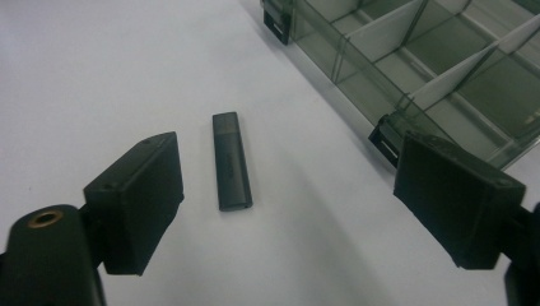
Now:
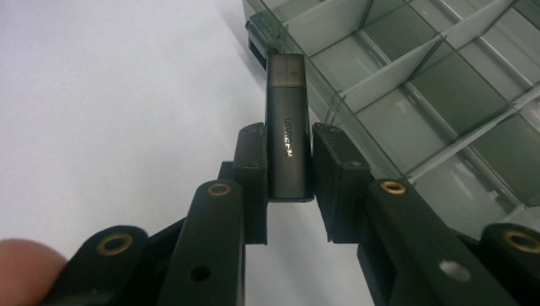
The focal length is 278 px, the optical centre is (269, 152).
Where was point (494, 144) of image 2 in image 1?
[481, 86]
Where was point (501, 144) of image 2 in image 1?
[487, 84]
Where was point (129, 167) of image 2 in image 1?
[158, 117]
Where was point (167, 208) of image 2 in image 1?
[192, 149]
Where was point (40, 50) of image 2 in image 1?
[82, 29]
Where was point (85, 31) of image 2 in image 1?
[121, 14]
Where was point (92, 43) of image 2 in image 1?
[127, 23]
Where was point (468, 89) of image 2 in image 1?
[453, 38]
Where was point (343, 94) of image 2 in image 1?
[347, 36]
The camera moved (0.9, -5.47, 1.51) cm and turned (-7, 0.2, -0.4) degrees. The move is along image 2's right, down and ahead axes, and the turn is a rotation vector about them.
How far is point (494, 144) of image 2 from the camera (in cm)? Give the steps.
Match in image 1: (481, 86)
Lens distortion: small
Corrected for the turn = (481, 86) rotated by (7, -0.2, 0.4) degrees = (488, 51)
Parallax in y = 51 - 144 = -93 px
Pixels from centre = 51 - 152 = -101 px
Depth = (focal length · move down - pixels from centre · move ahead) / parallax = (278 · (-5.47) - (-101) · 1.51) / (-93) = (-1520.66 - (-152.51)) / (-93) = -1368.15 / (-93) = 14.7 cm
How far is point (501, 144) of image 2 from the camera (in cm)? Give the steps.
Match in image 1: (487, 84)
Lens distortion: small
Corrected for the turn = (487, 84) rotated by (7, -0.2, 0.4) degrees = (494, 49)
Parallax in y = 49 - 144 = -95 px
Pixels from centre = 49 - 152 = -103 px
Depth = (focal length · move down - pixels from centre · move ahead) / parallax = (278 · (-5.47) - (-103) · 1.51) / (-95) = (-1520.66 - (-155.53)) / (-95) = -1365.13 / (-95) = 14.4 cm
